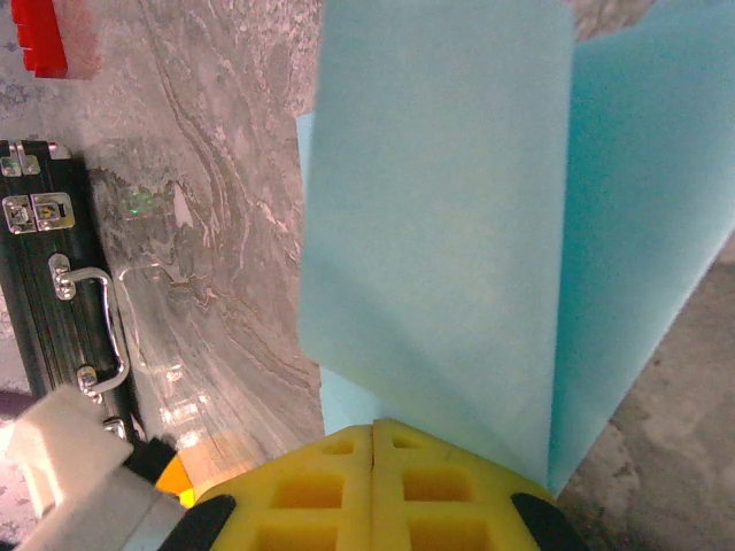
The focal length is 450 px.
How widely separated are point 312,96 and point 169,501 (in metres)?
0.105

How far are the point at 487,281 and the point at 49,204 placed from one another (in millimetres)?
377

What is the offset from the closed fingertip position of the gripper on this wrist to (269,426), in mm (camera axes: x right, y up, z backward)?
(-35, -16, -59)

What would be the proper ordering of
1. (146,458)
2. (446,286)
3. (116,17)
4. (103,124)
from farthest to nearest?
(103,124)
(116,17)
(146,458)
(446,286)

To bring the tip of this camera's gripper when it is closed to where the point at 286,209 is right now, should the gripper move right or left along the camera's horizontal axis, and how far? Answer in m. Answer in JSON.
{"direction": "left", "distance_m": 0.022}

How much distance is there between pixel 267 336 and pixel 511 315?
0.092m

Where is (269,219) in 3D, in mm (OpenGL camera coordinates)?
(-27, 15, -119)

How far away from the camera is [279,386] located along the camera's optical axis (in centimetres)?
13.8

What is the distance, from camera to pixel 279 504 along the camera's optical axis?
6.9 cm

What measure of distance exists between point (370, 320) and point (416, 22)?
51 mm

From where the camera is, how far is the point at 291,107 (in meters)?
0.100

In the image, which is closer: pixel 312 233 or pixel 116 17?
pixel 312 233

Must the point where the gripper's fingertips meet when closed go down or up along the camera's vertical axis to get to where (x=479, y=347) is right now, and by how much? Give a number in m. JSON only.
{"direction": "up", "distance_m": 0.025}

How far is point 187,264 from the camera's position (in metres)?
0.188

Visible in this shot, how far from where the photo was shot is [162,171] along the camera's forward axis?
19.0cm

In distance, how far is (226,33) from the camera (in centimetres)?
11.7

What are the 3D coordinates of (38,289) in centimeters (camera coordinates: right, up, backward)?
(-25.2, -1.1, -33.9)

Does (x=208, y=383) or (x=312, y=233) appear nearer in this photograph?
(x=312, y=233)

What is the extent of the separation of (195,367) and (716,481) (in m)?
0.205

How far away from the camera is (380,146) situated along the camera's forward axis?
75 millimetres

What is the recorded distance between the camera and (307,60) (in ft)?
0.299

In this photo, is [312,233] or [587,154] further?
[312,233]

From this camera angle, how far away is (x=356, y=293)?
0.286 ft

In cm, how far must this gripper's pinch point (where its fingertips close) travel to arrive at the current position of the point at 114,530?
6.5

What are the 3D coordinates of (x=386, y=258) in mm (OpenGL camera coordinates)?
(3, 3, -79)

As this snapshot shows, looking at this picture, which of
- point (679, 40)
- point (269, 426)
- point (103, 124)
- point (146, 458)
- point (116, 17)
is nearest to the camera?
point (679, 40)
